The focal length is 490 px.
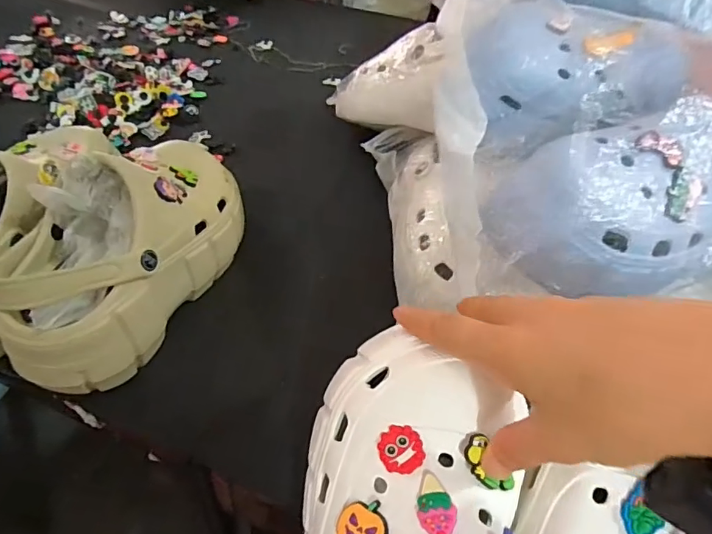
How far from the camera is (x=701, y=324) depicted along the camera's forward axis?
0.155 m

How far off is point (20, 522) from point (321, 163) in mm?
871

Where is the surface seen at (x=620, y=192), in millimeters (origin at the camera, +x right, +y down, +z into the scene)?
(158, -43, 313)

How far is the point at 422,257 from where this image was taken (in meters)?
0.421

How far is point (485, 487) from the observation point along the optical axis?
238mm

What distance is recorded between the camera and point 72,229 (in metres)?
0.366

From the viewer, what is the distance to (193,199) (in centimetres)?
41.2

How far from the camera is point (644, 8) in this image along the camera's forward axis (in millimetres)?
469

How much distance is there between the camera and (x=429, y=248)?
421mm

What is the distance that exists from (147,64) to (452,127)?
1.890 feet

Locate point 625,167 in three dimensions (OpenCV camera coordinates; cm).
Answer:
(16.2, -5.9, 31.9)

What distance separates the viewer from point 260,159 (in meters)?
0.685

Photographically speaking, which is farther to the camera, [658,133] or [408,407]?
[658,133]

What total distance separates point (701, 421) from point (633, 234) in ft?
0.616

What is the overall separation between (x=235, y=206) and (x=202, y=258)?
71 millimetres

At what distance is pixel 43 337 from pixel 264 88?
0.546 metres

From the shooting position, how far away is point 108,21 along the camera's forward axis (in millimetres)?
898

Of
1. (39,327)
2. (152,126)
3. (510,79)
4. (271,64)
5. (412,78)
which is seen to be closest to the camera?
(39,327)

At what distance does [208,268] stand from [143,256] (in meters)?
0.087

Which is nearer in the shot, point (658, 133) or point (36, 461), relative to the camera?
point (658, 133)

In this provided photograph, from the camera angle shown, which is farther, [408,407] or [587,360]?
[408,407]

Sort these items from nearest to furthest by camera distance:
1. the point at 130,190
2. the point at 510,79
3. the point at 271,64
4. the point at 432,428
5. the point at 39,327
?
the point at 432,428, the point at 39,327, the point at 130,190, the point at 510,79, the point at 271,64

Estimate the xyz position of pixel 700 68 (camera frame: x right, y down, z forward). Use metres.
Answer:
(0.252, -0.145, 0.400)
